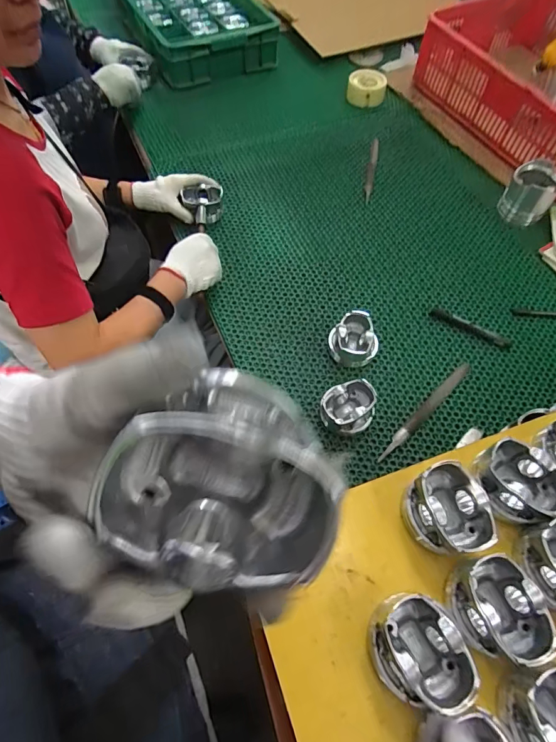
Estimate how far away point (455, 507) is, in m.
0.382
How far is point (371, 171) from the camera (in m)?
0.957
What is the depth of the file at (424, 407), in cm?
66.1
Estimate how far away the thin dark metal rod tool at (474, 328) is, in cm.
73.3
